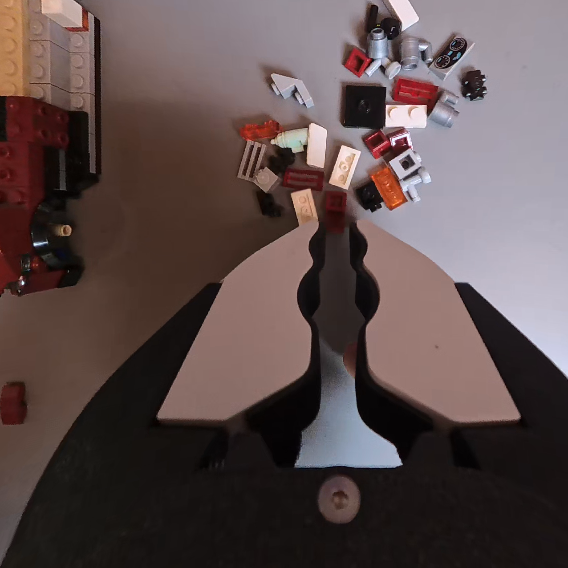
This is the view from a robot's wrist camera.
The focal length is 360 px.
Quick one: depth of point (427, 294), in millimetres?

About 87mm.

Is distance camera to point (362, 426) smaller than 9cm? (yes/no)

No.

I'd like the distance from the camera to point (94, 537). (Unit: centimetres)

About 5.7cm.

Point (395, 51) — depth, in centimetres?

About 12.8cm.

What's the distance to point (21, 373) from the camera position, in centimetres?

About 19.0cm.

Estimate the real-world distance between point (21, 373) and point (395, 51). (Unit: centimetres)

About 21.5cm.

